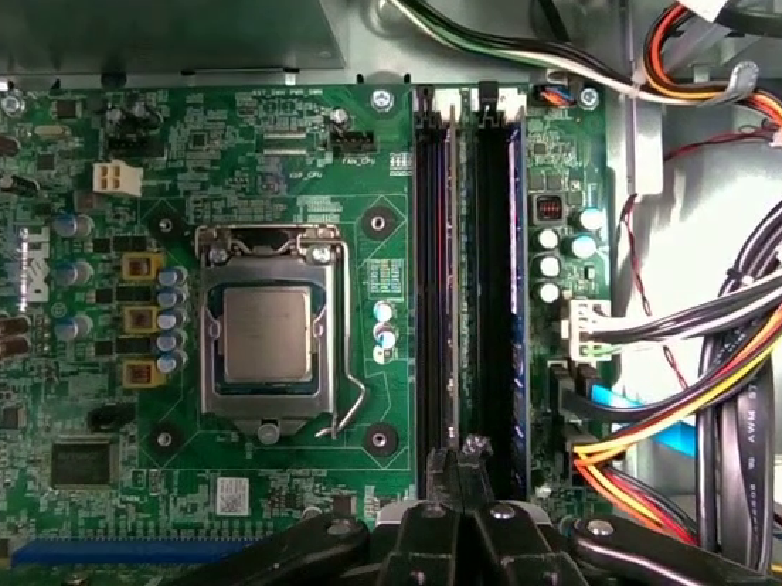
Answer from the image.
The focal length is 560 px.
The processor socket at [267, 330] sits 19 centimeters from the camera.
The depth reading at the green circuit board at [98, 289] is 20 centimeters.
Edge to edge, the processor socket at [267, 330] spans 3 centimeters.
